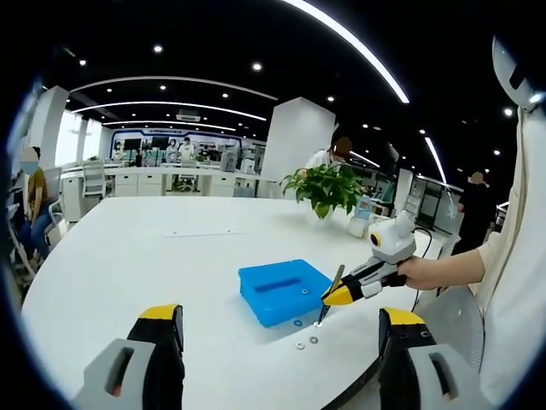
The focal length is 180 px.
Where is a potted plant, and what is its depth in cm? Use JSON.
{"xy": [328, 189], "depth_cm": 74.1}
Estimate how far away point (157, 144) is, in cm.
373.1
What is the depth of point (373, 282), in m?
0.241
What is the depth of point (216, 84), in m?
2.627
